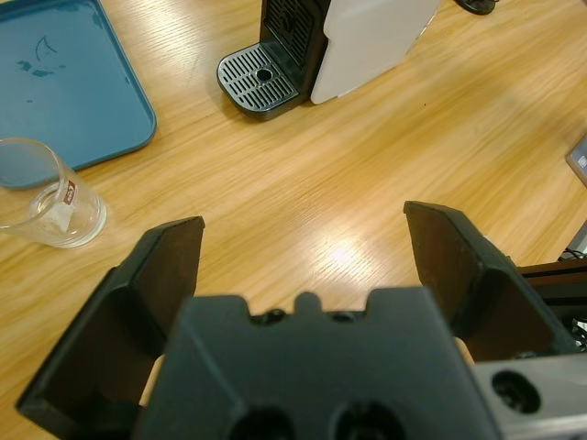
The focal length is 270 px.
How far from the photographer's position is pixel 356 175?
35.4cm

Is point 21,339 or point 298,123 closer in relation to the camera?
point 21,339

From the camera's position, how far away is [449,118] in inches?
16.37

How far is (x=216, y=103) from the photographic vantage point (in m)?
0.333

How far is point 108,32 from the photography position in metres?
0.316

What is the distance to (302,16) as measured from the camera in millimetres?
254

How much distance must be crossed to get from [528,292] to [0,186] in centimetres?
39.0

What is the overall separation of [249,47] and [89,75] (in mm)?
185

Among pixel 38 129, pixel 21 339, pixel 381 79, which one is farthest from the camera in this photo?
pixel 381 79

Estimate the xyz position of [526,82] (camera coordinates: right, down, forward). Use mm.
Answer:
(413, -282, 483)

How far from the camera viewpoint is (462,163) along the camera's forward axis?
401mm

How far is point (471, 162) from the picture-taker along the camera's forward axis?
1.329 feet

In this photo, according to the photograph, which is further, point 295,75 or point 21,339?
point 295,75

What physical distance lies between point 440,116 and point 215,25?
1.128 feet

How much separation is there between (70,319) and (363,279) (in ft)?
0.978

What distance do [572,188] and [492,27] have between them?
33.1cm

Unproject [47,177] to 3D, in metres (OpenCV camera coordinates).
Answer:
(-0.236, -0.056, 0.251)

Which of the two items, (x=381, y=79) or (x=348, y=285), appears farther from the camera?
(x=381, y=79)

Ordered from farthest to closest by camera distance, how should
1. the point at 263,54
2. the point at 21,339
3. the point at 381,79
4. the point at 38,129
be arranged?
the point at 381,79 > the point at 263,54 > the point at 38,129 > the point at 21,339

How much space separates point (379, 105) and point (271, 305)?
314mm

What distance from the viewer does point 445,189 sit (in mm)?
382

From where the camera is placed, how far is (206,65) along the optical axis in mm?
341

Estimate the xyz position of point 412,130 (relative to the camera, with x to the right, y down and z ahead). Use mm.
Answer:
(163, -155, 393)
